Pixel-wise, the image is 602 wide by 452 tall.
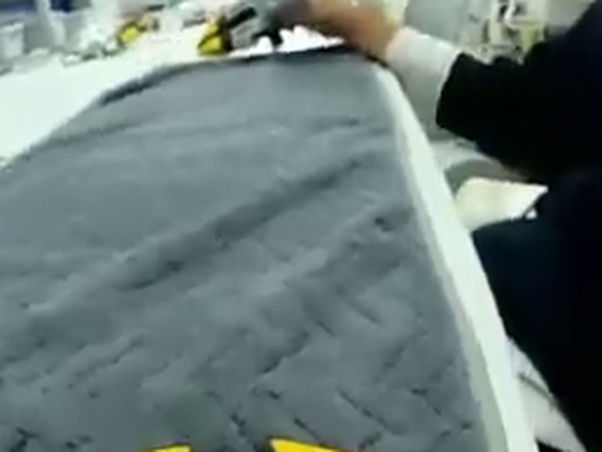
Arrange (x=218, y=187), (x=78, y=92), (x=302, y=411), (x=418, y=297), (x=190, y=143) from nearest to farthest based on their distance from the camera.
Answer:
(x=302, y=411) < (x=418, y=297) < (x=218, y=187) < (x=190, y=143) < (x=78, y=92)

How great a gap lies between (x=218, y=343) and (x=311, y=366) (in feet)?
0.11

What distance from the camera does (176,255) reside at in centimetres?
21.4

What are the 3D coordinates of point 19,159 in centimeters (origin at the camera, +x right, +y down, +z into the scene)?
(-24.5, -6.0, 38.2)

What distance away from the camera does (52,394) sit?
14.2 centimetres

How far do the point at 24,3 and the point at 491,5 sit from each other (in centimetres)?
430.2

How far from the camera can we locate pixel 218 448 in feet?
0.41

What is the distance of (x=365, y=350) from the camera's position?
15.5 cm

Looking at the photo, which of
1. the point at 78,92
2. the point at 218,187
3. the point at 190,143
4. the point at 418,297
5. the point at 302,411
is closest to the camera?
the point at 302,411

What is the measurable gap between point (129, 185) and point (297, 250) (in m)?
0.14

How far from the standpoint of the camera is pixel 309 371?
0.15 meters

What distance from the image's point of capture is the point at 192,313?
0.18 meters

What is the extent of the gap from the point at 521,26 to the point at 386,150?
453.6 cm

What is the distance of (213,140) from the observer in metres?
0.35

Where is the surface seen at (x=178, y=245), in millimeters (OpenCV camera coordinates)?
(-56, 9, 221)

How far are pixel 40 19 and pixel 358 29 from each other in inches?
140.07

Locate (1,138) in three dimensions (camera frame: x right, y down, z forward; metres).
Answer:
(-0.345, -0.104, 0.493)

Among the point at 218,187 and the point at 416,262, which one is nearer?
the point at 416,262

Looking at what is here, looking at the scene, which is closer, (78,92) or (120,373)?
(120,373)

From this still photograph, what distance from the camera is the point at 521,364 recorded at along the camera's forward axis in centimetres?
23.6

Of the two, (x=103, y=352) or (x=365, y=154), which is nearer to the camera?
(x=103, y=352)

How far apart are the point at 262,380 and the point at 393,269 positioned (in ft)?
0.24

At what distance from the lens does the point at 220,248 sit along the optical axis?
218mm
